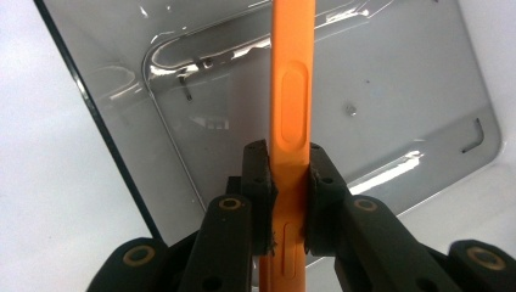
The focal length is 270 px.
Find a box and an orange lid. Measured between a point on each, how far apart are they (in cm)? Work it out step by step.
Box: pixel (394, 91), depth ≈ 18.4 cm
Orange lid: pixel (292, 122), depth ≈ 8.4 cm
Offset across the image ≈ 9.0 cm
Depth offset = 18.4 − 8.4 = 10.0 cm
Total distance = √(offset across the image² + depth offset²) = √(9.0² + 10.0²) = 13.5 cm
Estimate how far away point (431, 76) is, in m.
0.189
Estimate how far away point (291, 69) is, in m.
0.081
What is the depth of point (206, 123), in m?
0.161
